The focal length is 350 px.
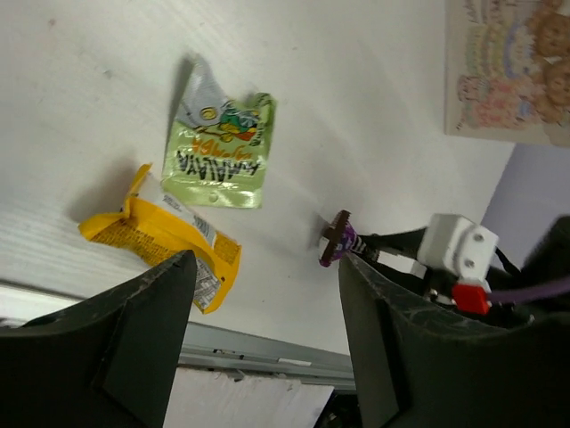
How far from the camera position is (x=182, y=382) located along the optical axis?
0.307 m

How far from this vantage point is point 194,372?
0.313 meters

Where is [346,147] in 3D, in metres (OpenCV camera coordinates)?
(0.072, -0.075, 0.374)

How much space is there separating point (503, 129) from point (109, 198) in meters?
0.485

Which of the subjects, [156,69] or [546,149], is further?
[546,149]

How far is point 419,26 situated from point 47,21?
1.259ft

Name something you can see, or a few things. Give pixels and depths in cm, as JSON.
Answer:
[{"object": "green packet", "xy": [223, 154], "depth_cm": 26.8}, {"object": "yellow bar", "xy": [165, 233], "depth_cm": 22.0}]

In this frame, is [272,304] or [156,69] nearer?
[156,69]

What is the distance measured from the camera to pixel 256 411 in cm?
39.3

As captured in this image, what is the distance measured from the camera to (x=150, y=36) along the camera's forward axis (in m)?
0.214

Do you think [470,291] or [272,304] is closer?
[470,291]

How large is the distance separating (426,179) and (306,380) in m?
0.335

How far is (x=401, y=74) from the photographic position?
405 millimetres

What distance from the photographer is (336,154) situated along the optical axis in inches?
14.43

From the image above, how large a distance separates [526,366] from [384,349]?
0.147ft

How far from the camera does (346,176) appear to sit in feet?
1.278

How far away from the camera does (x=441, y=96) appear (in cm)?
48.7

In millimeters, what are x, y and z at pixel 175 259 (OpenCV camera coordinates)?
(-38, 15, 127)
